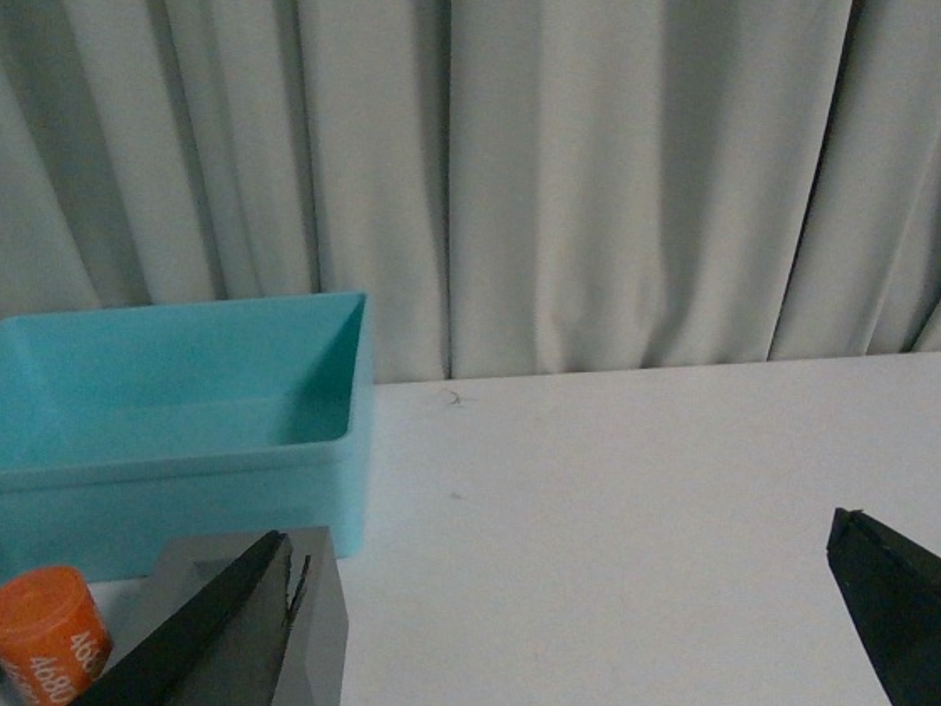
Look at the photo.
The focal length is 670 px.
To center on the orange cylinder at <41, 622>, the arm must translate left.
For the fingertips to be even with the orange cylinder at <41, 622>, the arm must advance 0.141 meters.
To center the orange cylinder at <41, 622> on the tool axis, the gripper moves 0.218 meters to the left and 0.186 meters down.
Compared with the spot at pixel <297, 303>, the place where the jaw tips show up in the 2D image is lower.
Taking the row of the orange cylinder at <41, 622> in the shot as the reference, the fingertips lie above it.
